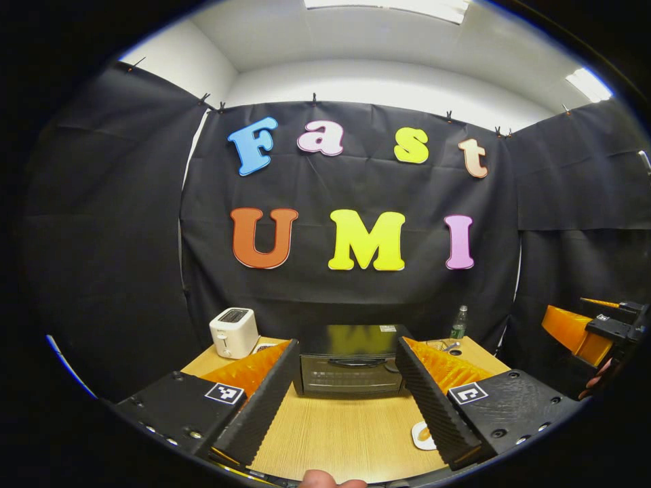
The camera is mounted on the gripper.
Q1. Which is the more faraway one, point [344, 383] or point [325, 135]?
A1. point [325, 135]

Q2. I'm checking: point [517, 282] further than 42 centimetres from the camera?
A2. yes

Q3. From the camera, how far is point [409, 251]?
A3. 88.0 centimetres

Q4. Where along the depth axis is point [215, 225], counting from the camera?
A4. 86.9 centimetres

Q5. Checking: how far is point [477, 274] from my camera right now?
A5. 81.2 centimetres

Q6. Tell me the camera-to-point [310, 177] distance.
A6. 91.7 centimetres

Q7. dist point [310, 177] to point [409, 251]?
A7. 57.1 centimetres

